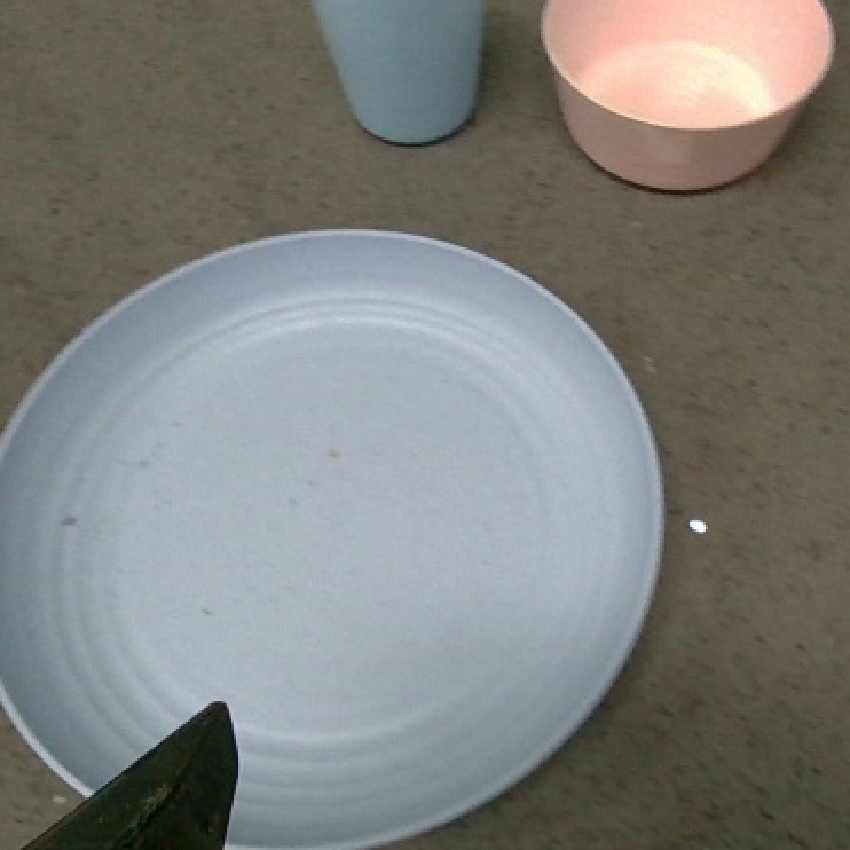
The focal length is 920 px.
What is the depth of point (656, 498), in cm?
29.3
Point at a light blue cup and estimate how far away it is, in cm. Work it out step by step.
Position in the image: (395, 40)
Opposite edges: (331, 53), (479, 53)
Span in pixels = 479 − 331 = 148 px
Real span ≈ 6.1 cm
Distance from the camera = focal length × real span ÷ span in pixels = 920 × 6.1 ÷ 148 = 37.9 cm
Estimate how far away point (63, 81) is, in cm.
43.3
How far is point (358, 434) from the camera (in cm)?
33.0
